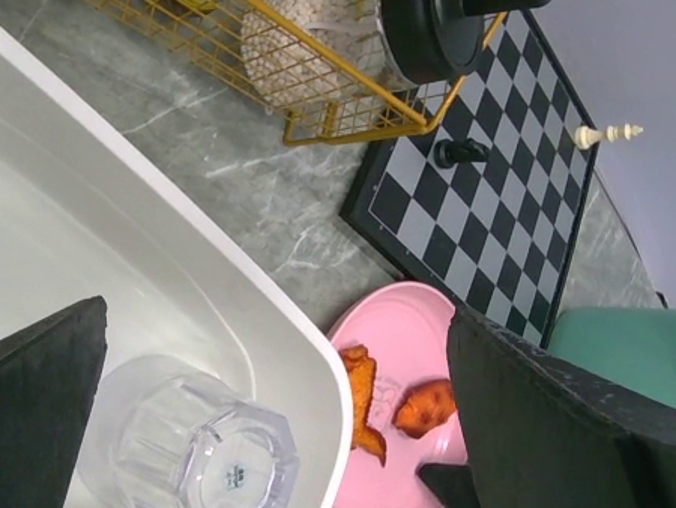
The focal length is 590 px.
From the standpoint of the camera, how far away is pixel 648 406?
0.088 m

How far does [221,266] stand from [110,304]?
7.5 cm

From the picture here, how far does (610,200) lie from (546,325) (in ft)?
0.918

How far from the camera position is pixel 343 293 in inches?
17.07

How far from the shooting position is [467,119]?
1.667ft

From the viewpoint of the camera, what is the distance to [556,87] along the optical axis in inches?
24.81

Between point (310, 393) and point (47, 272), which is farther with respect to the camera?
point (310, 393)

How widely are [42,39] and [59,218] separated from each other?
0.293 ft

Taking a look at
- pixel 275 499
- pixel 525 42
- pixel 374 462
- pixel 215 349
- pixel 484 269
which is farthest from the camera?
pixel 525 42

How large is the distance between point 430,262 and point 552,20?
0.313 m

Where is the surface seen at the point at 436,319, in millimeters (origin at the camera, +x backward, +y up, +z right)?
(-488, -53, 80)

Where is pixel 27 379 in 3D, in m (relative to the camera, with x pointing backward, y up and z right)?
(-0.104, -0.023, -0.057)

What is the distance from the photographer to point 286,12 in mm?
291

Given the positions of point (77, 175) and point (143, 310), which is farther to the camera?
point (143, 310)

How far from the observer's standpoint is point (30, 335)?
11.2 cm

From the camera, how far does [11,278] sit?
268 mm

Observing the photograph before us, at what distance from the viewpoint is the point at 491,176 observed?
53.7 centimetres

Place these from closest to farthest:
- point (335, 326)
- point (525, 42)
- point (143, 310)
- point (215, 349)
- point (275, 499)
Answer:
1. point (275, 499)
2. point (143, 310)
3. point (215, 349)
4. point (335, 326)
5. point (525, 42)

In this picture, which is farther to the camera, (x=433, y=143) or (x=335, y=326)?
(x=433, y=143)

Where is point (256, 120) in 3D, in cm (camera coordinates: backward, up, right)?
(-37.3, 8.5, -5.3)

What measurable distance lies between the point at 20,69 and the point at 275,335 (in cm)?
17.7

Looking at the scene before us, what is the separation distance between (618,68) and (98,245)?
22.19 inches

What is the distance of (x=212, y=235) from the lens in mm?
257
